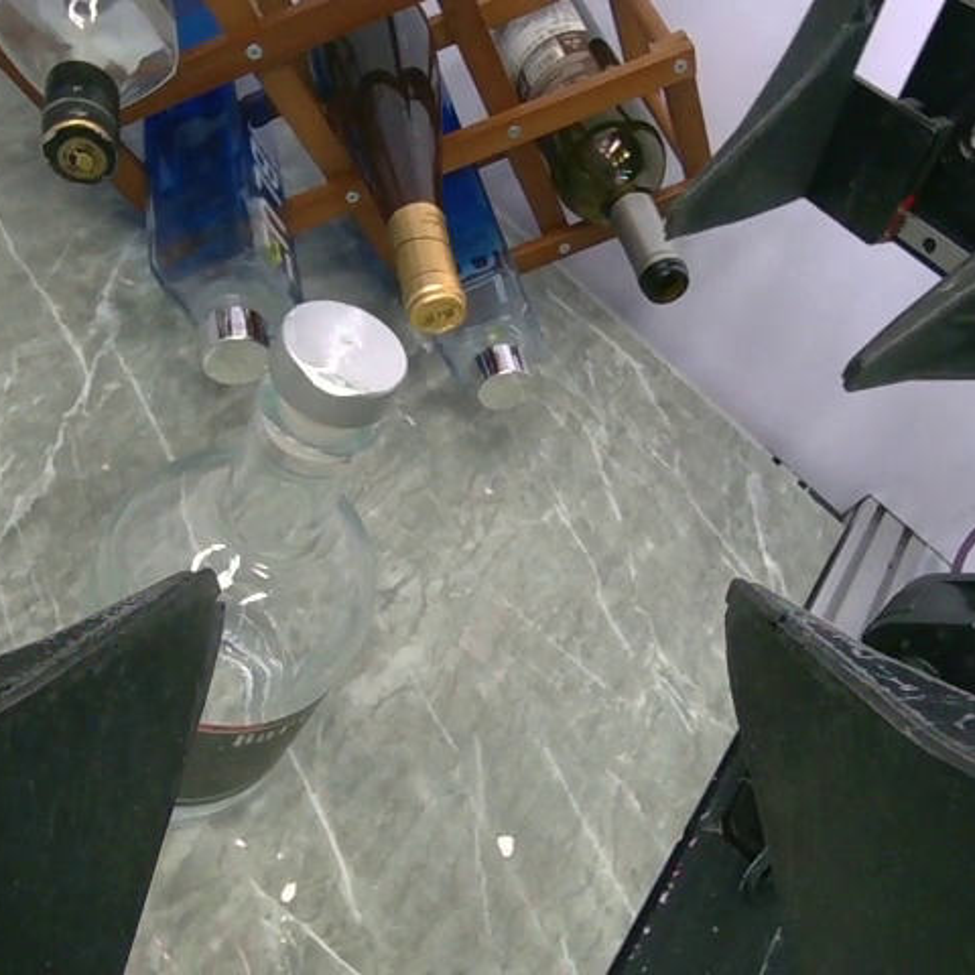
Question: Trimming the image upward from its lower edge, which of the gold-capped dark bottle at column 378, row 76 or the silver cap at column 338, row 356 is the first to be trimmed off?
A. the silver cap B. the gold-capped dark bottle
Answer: A

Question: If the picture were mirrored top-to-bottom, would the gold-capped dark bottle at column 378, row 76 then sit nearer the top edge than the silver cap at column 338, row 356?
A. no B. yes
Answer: A

